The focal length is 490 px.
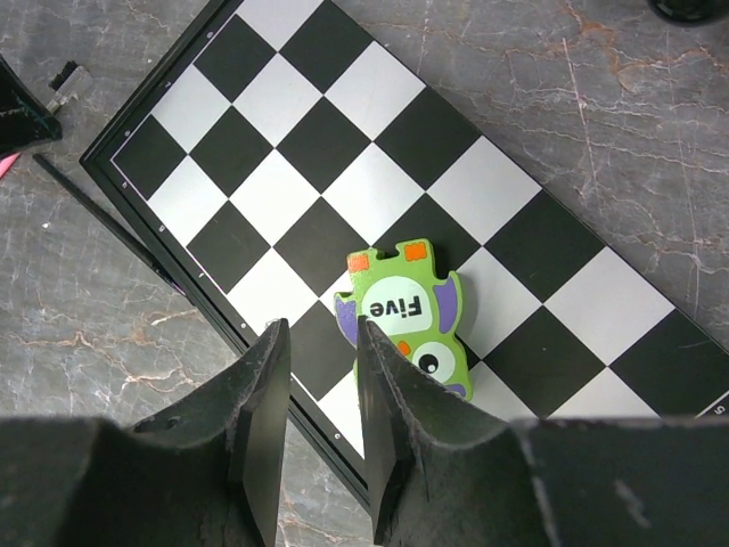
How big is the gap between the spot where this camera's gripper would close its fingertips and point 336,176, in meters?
0.110

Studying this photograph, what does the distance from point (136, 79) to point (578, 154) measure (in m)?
0.270

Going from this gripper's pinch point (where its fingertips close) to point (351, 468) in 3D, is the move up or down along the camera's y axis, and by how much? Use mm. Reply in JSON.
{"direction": "down", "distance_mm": 74}

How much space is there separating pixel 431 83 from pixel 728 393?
7.70 inches

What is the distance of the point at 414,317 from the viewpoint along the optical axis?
0.208 meters

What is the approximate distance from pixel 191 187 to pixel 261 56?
7.7cm

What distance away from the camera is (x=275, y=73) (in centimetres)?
24.9

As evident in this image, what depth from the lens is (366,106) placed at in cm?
23.7

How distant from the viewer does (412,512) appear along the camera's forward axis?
0.199ft

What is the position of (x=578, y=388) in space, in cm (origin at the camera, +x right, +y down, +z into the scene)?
(8.9, 4.8, 21.2)

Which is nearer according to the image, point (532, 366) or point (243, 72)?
point (532, 366)

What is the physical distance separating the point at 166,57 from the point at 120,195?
80mm

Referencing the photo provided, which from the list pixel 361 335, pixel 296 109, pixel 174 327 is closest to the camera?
pixel 361 335

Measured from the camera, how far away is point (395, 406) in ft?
0.271

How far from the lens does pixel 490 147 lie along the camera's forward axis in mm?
224

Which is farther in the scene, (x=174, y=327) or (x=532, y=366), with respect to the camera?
(x=174, y=327)

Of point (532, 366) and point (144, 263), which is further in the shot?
point (144, 263)

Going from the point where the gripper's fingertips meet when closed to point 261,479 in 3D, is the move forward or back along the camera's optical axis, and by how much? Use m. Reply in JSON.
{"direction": "back", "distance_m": 0.064}

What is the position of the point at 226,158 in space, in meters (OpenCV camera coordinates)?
(-0.072, -0.060, 0.252)

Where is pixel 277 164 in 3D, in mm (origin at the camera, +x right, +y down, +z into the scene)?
(-44, -55, 245)

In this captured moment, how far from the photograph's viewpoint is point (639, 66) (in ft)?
0.817

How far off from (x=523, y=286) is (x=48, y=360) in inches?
11.84

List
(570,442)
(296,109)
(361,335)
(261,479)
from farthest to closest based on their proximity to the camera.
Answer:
(296,109)
(361,335)
(261,479)
(570,442)

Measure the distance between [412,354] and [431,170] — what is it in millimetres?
85

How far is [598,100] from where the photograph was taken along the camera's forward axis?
0.252m

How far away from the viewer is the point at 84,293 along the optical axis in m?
0.310

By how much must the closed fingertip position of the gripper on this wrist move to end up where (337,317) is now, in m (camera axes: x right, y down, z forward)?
(0.000, 0.002, 0.073)
